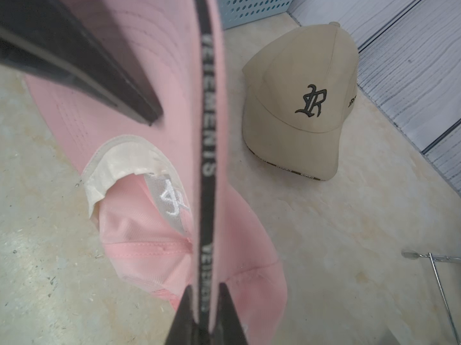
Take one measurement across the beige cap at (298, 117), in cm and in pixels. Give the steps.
Real size: about 19.8 cm
Endpoints: (296, 172), (302, 27)
Size in pixels = sqrt((302 - 296)^2 + (172 - 27)^2) = 145 px
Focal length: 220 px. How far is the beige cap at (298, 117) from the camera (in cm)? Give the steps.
Depth = focal length * real size / size in pixels = 220 * 19.8 / 145 = 30.0 cm
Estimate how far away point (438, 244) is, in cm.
33.2
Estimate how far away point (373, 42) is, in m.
0.411
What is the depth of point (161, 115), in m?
0.099
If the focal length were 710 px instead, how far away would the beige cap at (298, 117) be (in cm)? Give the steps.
Depth = focal length * real size / size in pixels = 710 * 19.8 / 145 = 97.0 cm
